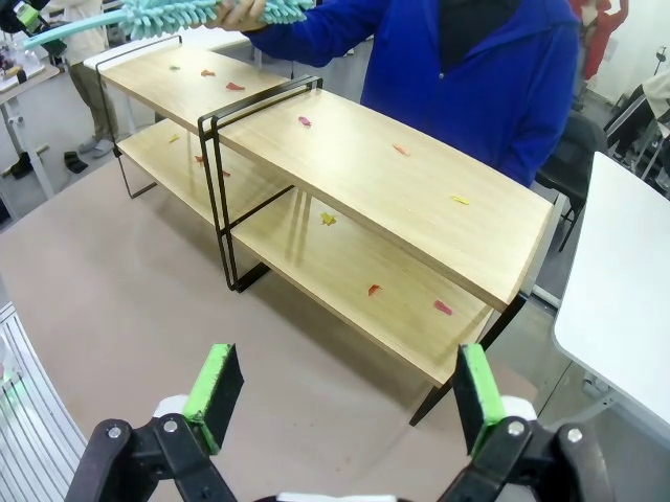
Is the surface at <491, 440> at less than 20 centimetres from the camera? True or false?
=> True.
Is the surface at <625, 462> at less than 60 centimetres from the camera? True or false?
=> False.
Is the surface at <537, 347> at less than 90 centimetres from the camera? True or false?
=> False.
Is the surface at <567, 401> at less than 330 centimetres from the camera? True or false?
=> True.
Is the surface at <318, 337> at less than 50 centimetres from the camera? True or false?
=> False.
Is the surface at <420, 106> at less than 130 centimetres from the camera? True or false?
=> True.
